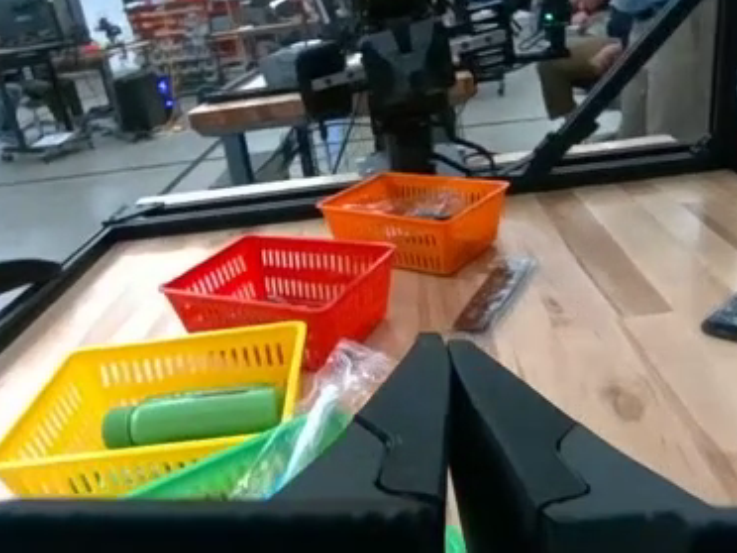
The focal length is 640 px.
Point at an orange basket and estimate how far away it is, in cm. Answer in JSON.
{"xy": [436, 242], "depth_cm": 59.6}
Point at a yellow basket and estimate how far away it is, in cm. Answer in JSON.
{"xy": [50, 460], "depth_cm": 34.5}
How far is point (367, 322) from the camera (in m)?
0.528
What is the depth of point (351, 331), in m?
0.508
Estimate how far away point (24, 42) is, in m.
4.390
